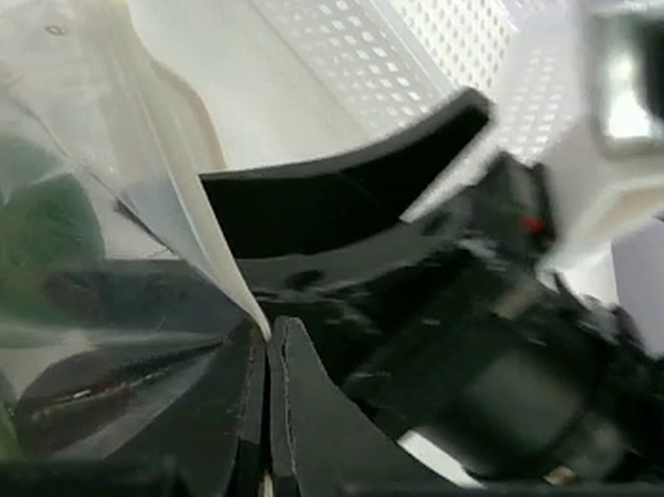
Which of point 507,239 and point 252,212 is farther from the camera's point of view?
point 252,212

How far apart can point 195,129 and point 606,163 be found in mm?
251

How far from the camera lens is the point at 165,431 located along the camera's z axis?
0.087m

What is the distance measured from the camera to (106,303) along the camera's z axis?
190 mm

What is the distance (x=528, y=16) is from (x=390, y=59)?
25.8 cm

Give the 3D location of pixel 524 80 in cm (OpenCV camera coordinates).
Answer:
(14.3, -12.6, 56.5)

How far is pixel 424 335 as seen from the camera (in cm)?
17.1

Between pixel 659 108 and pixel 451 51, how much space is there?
1.269 feet

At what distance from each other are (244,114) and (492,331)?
0.863 feet

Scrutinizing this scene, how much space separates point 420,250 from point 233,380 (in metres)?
0.072

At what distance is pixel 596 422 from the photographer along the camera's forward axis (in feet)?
0.648

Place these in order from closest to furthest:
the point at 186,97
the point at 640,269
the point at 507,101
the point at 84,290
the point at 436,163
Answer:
the point at 84,290
the point at 436,163
the point at 186,97
the point at 507,101
the point at 640,269

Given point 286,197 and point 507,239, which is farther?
point 286,197

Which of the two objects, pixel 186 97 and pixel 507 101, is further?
pixel 507 101

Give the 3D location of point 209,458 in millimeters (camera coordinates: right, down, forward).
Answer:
(-13, 23, 79)

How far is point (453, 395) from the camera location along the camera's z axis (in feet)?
0.596

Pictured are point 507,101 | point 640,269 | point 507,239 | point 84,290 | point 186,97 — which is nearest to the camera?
point 507,239

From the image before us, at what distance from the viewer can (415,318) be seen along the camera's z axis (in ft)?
0.559

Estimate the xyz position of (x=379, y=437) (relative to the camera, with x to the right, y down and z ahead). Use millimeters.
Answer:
(5, 22, 89)

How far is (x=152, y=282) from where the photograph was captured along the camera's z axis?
181 millimetres

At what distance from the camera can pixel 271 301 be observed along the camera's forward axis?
0.560ft

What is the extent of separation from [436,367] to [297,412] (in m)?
0.086

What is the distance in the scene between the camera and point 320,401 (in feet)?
0.327
